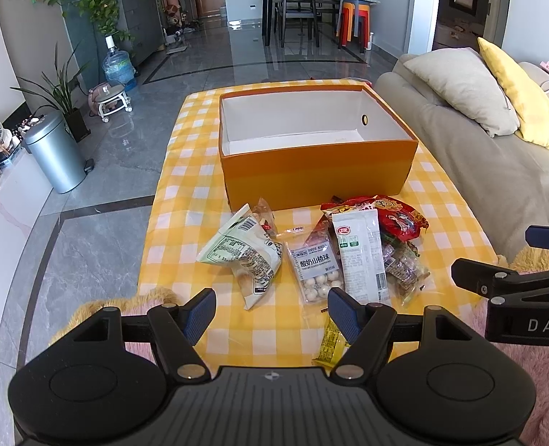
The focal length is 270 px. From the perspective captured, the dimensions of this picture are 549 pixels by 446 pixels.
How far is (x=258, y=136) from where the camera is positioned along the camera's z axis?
21.59 inches

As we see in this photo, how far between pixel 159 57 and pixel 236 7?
78.42 inches

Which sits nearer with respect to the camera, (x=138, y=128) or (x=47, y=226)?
(x=47, y=226)

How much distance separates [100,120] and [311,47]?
7.265 ft

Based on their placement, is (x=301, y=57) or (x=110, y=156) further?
(x=301, y=57)

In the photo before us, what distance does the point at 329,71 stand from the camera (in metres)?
1.954

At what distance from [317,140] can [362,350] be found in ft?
1.717

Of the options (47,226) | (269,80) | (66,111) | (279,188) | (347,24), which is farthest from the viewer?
(347,24)

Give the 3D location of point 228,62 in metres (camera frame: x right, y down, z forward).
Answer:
(-0.425, -1.518, 2.198)

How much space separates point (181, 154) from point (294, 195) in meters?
0.282

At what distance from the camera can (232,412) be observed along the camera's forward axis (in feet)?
0.150

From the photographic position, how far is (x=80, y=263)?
843 millimetres

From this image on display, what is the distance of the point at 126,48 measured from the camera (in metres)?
1.955

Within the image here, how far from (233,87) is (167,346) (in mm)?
821

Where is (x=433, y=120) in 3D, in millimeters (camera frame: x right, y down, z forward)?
(494, -323, 692)

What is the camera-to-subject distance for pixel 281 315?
316 millimetres

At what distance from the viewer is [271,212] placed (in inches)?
16.61

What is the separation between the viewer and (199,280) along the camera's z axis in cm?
35.0

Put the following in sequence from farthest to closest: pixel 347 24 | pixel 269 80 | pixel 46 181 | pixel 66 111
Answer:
pixel 347 24
pixel 269 80
pixel 66 111
pixel 46 181

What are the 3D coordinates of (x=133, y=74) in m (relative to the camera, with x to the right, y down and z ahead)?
(-1.292, -1.385, 1.970)

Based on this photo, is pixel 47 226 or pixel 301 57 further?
pixel 301 57

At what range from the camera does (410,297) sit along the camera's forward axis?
310 mm

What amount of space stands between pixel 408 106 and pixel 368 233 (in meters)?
0.711
